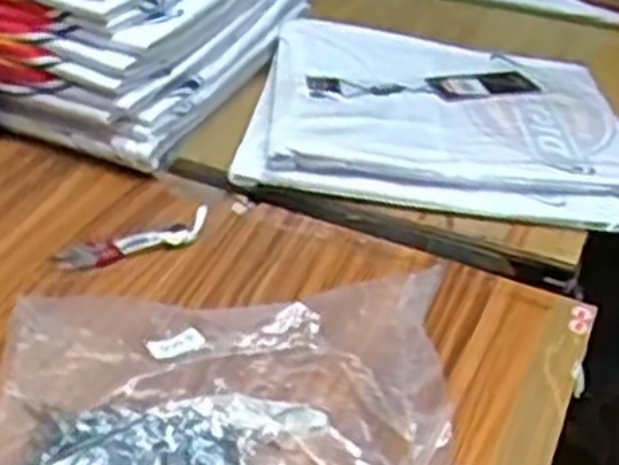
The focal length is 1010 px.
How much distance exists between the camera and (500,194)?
32.64 inches

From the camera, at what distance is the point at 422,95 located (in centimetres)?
94.7

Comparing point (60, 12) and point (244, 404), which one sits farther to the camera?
point (60, 12)

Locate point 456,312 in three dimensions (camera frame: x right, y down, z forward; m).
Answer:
(0.114, 0.063, 0.781)

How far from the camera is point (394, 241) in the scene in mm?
813

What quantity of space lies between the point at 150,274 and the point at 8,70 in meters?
0.220

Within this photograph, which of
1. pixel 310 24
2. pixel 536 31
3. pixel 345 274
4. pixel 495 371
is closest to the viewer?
pixel 495 371

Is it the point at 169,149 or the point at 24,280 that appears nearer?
the point at 24,280

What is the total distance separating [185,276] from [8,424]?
0.197m

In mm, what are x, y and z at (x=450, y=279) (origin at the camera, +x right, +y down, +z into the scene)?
(112, 37, 795)

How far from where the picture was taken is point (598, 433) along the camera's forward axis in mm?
1695

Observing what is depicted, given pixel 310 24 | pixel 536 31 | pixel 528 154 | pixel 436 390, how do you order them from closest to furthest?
pixel 436 390
pixel 528 154
pixel 310 24
pixel 536 31

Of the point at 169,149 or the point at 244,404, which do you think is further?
the point at 169,149

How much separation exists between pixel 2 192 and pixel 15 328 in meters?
0.202

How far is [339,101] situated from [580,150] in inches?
8.58

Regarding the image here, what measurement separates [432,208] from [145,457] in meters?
0.352

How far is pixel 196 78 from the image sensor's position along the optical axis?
898 mm

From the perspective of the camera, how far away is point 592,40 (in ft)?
4.030

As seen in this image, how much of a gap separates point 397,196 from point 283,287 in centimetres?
12.7

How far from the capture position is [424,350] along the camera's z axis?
0.633 metres

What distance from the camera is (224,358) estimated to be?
24.69 inches

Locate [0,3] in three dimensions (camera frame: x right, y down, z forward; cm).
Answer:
(-24.4, -18.1, 81.9)

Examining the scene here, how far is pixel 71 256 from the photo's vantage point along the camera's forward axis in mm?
759
